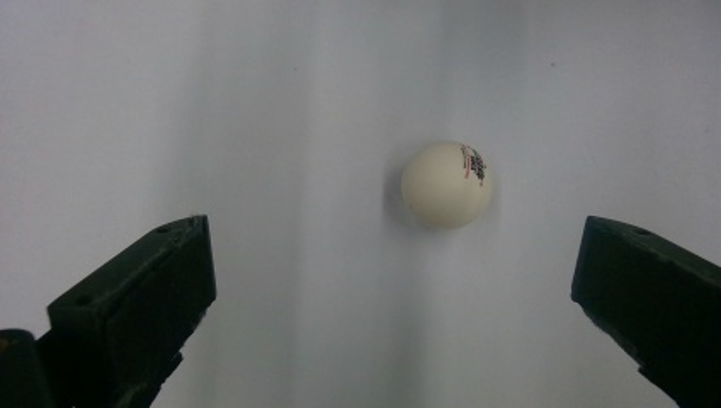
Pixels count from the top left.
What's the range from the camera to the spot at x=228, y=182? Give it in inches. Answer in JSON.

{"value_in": 8.2}

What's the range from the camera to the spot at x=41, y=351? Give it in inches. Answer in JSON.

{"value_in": 2.0}

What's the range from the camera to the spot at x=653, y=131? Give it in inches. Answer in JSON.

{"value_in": 7.2}

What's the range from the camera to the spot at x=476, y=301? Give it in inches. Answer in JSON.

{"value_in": 7.3}

